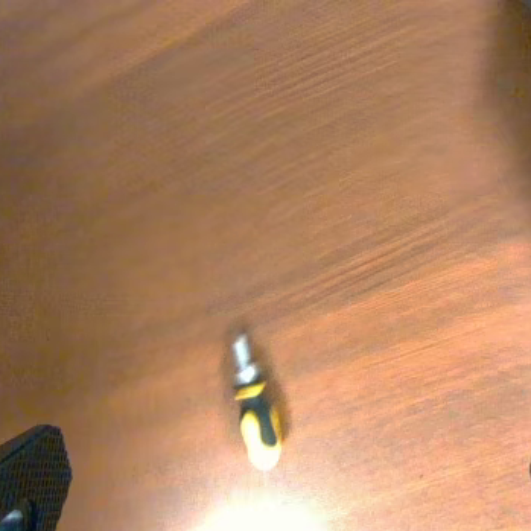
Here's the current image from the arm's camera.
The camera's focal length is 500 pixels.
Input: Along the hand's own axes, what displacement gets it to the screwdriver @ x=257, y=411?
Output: The TCP reaches the screwdriver @ x=257, y=411 after a tool-frame translation of 0.039 m to the left, 0.214 m down and 0.252 m forward.
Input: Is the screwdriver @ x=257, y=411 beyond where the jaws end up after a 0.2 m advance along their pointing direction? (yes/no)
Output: yes
